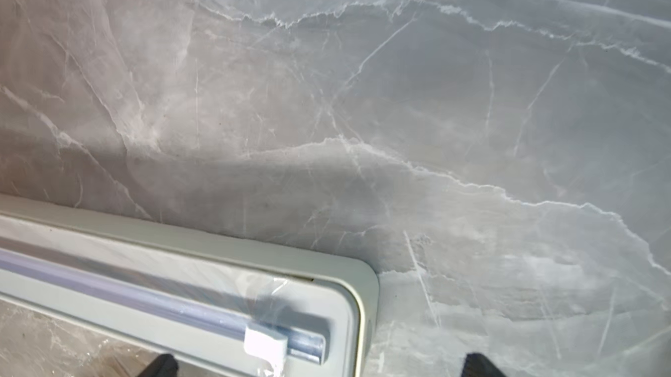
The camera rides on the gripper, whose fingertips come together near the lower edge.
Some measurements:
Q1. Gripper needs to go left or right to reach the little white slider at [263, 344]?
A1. left

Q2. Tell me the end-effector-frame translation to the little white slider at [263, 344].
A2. left by 2.6 centimetres, down by 4.0 centimetres, forward by 4.0 centimetres

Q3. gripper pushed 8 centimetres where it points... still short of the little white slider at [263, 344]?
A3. nope

